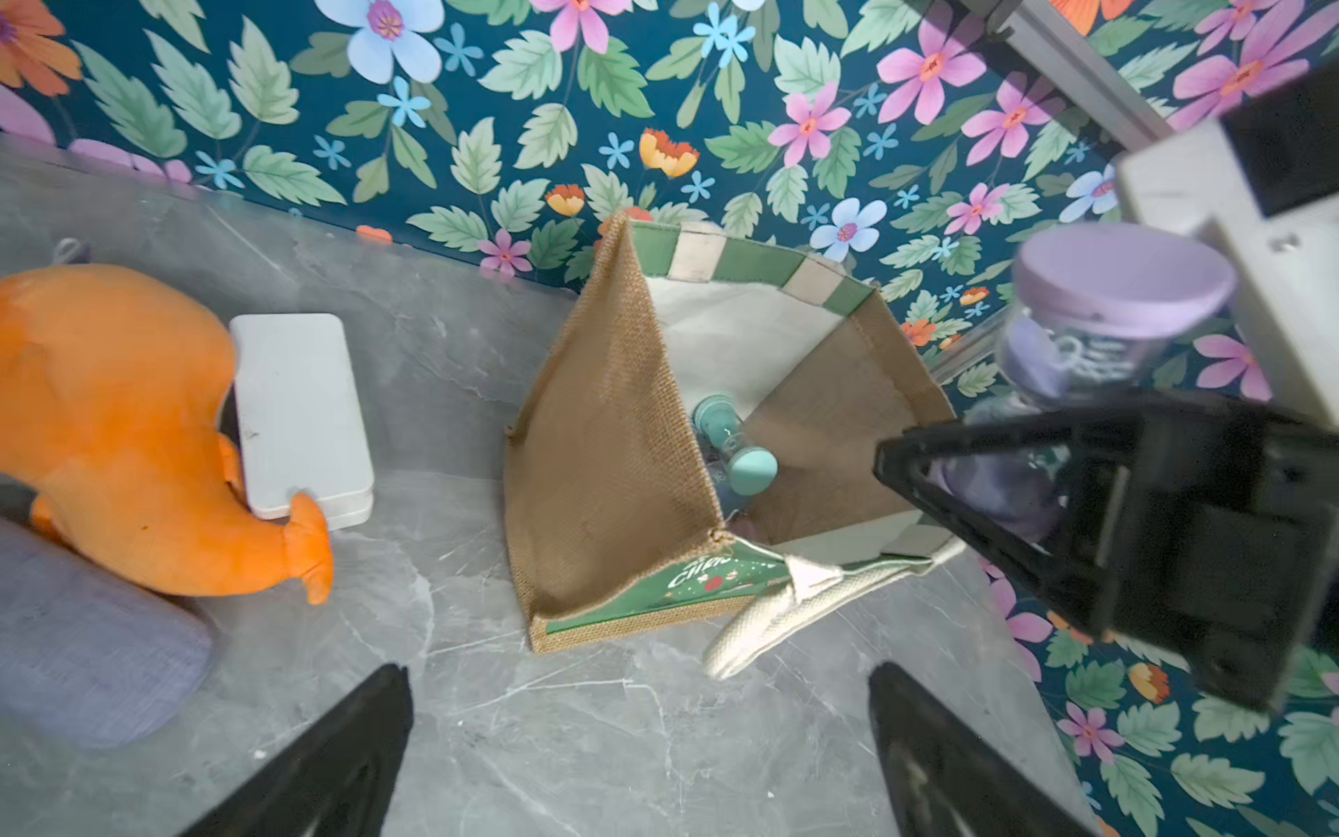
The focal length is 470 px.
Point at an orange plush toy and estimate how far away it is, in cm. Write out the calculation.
Position in the image: (118, 358)
Edges: (166, 286), (166, 593)
Span in the image = 593 − 286 = 307 px
Physical span ≈ 16.6 cm
Distance = focal length × physical span / span in the image = 470 × 16.6 / 307 = 25.4 cm
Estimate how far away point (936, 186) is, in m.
0.537
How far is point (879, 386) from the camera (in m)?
0.371
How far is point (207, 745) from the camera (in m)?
0.257
